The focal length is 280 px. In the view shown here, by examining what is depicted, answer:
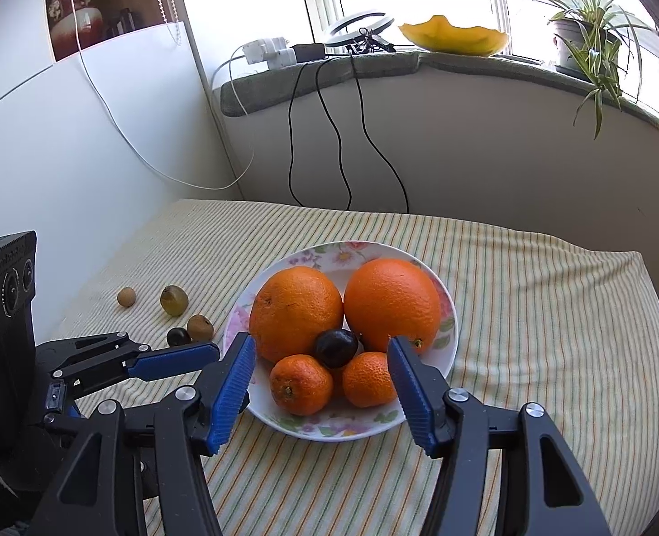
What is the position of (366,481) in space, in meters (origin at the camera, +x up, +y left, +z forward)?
(-0.137, -0.025, 0.139)

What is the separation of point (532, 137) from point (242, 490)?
21.48 inches

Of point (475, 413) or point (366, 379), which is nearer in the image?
point (475, 413)

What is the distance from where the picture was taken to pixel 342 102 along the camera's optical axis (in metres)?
0.404

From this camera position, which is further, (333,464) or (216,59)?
(216,59)

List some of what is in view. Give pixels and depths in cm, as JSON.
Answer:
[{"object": "green-brown fruit", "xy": [174, 300], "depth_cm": 27.0}, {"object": "dark plum", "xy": [336, 347], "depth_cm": 16.2}, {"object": "floral plate", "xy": [448, 345], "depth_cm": 17.4}, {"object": "dark fruit", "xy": [179, 337], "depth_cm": 23.3}]

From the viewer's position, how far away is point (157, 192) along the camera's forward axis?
0.474 metres

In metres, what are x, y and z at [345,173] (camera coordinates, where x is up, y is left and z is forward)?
(0.175, -0.031, 0.497)

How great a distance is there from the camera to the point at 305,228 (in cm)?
35.1

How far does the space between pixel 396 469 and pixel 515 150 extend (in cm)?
45.1

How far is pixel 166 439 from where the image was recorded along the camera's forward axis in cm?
5.2

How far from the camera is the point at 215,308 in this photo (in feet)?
0.914

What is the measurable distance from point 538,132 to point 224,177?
670 millimetres

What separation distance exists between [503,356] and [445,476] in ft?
0.593

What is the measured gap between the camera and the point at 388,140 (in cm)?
43.0

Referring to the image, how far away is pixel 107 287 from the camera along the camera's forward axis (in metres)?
0.346

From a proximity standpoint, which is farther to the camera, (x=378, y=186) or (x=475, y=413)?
(x=378, y=186)

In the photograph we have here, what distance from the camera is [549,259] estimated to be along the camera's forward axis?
235 millimetres
